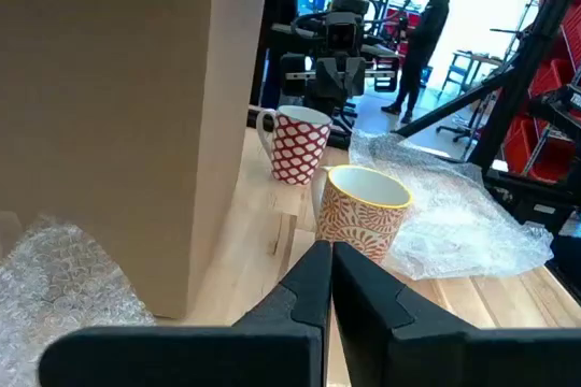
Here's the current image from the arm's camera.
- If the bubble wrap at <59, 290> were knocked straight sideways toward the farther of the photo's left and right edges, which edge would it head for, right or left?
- right
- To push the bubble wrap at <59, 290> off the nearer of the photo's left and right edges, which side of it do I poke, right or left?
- right
